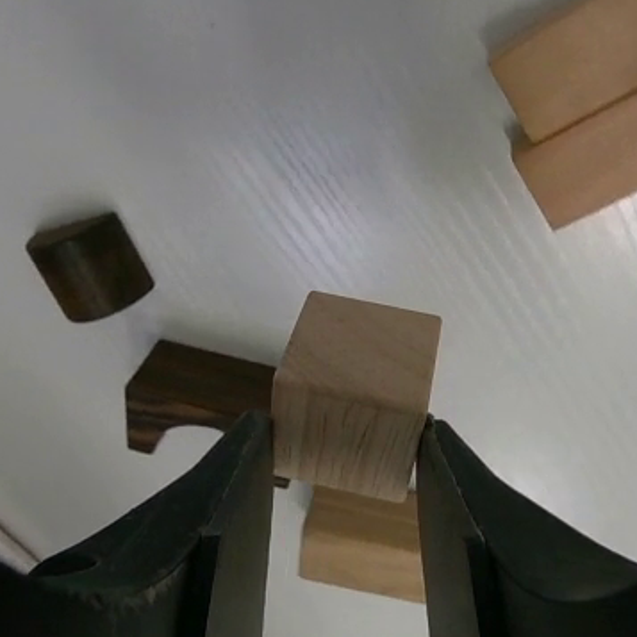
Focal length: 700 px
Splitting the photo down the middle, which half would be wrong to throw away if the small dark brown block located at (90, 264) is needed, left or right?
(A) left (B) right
A

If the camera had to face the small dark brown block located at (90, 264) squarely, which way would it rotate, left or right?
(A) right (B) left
B

